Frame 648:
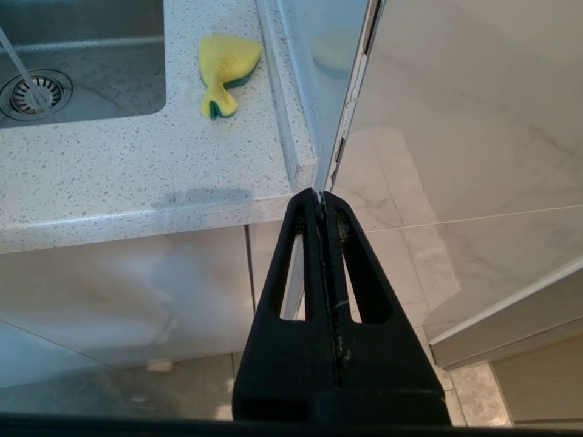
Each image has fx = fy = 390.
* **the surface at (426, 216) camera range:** 36 centimetres.
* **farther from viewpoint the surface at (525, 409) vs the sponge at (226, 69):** The surface at (525, 409).
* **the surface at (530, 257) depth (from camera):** 56 centimetres.
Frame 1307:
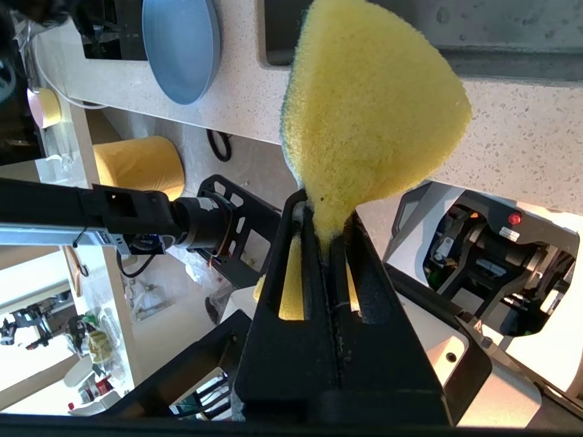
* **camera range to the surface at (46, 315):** 410 centimetres.
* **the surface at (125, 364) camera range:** 156 centimetres.
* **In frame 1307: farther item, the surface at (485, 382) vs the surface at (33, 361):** The surface at (33, 361).
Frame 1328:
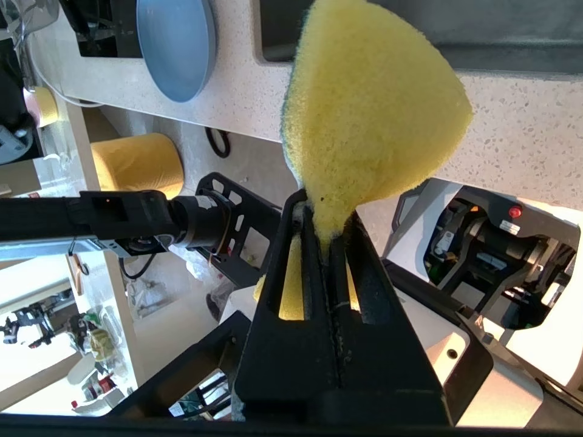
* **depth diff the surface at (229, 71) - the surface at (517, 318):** -53 centimetres.
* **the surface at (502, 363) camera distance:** 43 centimetres.
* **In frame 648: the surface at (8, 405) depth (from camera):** 95 centimetres.
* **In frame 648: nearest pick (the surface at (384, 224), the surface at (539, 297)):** The surface at (384, 224).
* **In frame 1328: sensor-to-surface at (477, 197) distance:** 104 centimetres.
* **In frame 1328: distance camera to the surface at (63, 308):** 420 centimetres.
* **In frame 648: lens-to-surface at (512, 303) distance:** 79 centimetres.
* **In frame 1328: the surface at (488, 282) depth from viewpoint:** 102 centimetres.
